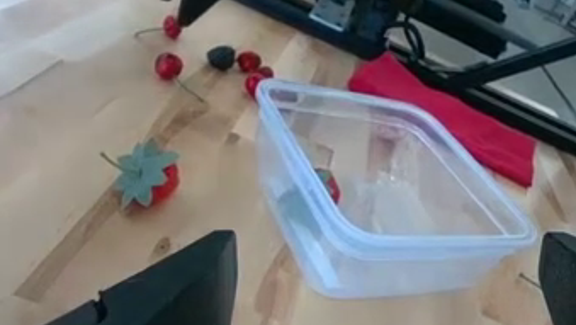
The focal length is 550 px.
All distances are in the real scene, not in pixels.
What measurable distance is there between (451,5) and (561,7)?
309.9cm

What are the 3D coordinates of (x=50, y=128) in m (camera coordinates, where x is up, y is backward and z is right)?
(0.023, -0.379, -0.156)

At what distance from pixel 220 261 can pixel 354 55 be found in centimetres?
68.4

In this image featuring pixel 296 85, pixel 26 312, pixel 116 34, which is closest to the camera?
pixel 26 312

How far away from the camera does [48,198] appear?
1.073ft

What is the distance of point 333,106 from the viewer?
17.18 inches

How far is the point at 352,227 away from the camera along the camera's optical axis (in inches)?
11.73

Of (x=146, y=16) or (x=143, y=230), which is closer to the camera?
(x=143, y=230)

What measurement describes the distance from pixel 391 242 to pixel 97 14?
1.306ft

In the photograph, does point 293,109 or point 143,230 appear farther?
point 293,109

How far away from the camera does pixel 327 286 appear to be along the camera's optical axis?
33.6 cm

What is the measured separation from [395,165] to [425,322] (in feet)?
0.590

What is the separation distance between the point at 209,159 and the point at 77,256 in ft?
0.450

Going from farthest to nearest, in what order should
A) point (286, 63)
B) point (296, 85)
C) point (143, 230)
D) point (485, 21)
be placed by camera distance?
point (485, 21) > point (286, 63) > point (296, 85) > point (143, 230)

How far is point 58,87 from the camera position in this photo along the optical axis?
1.389 feet

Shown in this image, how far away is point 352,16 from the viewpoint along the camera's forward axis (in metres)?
0.751

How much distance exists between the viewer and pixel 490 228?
1.292ft

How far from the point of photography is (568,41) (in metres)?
0.743

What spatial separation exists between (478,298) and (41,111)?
0.335 meters

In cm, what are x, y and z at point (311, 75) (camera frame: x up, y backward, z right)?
(9.9, -63.1, 2.9)

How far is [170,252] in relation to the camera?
12.86 inches

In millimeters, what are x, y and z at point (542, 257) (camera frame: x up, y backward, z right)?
(-19, -104, 50)

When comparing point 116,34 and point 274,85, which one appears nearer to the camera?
point 274,85
